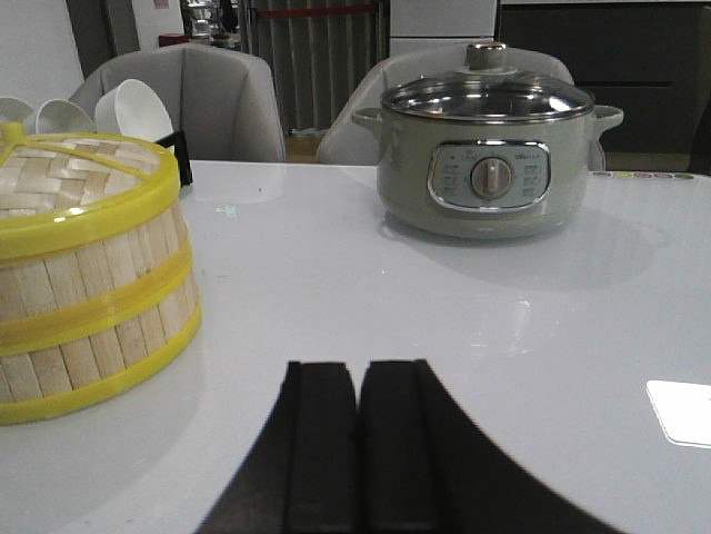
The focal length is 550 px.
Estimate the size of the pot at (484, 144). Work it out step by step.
Real size ≈ 25.3 cm
Opposite edges: (384, 93), (580, 203)
Size in the image = √((580 - 384)² + (203 - 93)²) = 225 px
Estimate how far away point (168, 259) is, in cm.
41.1
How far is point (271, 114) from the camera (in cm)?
95.0
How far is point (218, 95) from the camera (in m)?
1.016
